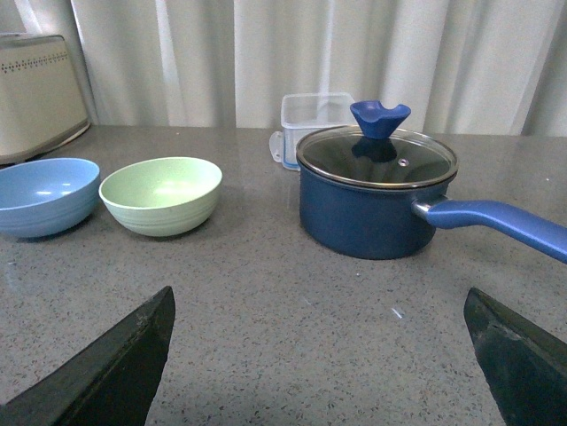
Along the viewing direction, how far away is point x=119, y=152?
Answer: 63.1 cm
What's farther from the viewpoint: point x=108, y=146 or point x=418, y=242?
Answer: Point x=108, y=146
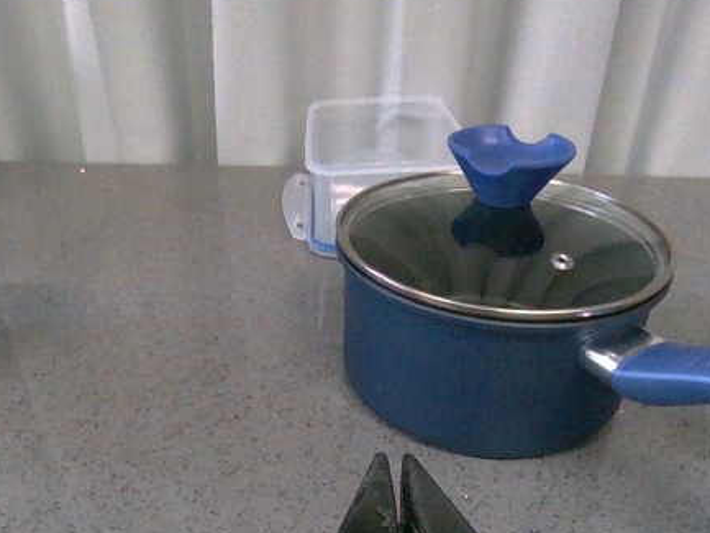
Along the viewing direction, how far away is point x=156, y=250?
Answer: 52.7 cm
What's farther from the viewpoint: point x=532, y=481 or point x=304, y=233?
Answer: Point x=304, y=233
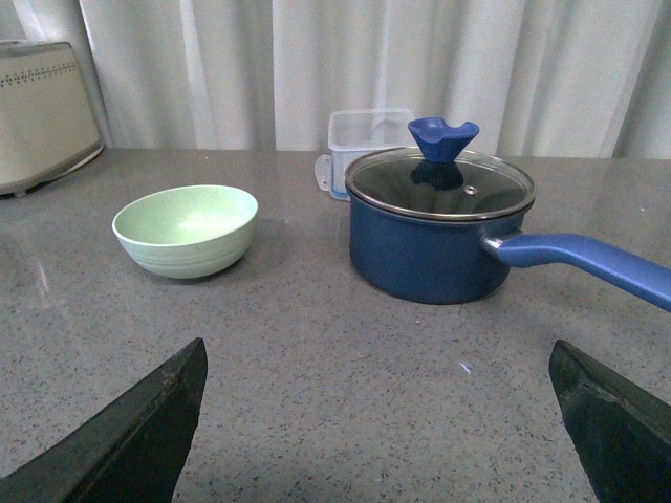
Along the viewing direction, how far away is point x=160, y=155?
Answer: 72.7 cm
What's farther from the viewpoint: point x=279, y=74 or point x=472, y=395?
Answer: Point x=279, y=74
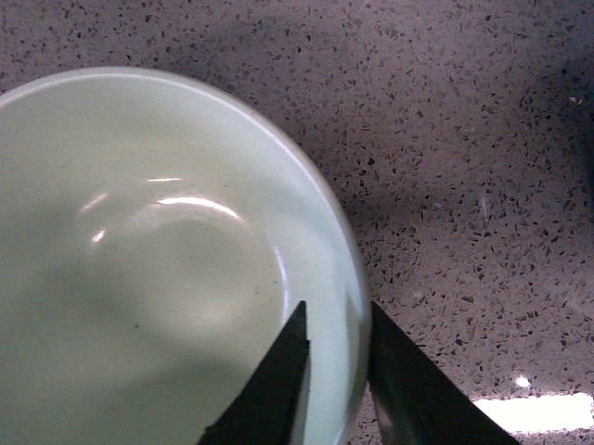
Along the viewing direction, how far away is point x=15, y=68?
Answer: 14.5 cm
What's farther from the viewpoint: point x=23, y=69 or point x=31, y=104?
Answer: Point x=23, y=69
